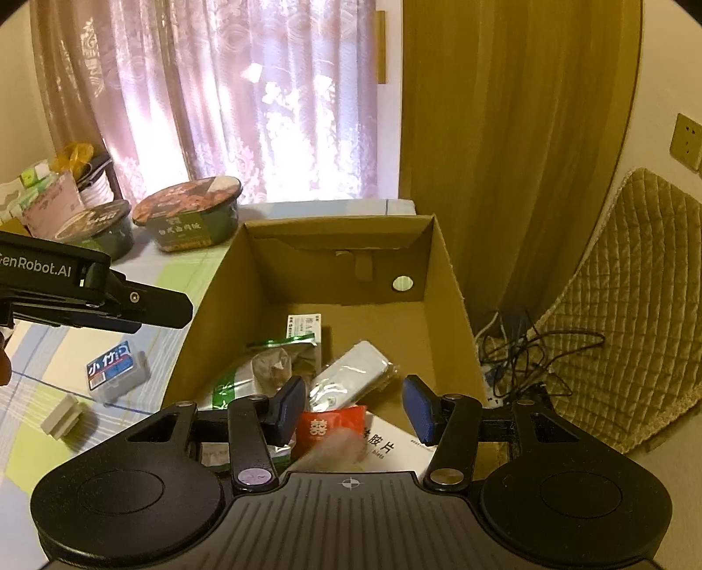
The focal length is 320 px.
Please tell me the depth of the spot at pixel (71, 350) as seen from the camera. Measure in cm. Looks like 37.6 cm.
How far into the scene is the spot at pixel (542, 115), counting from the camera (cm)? Looks like 44.3 cm.
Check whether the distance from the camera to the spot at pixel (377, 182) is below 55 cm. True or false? False
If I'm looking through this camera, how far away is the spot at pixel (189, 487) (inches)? It's roughly 2.0 in from the lens.
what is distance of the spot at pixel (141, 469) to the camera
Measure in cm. That's 5.3 cm.
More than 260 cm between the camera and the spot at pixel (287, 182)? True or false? False
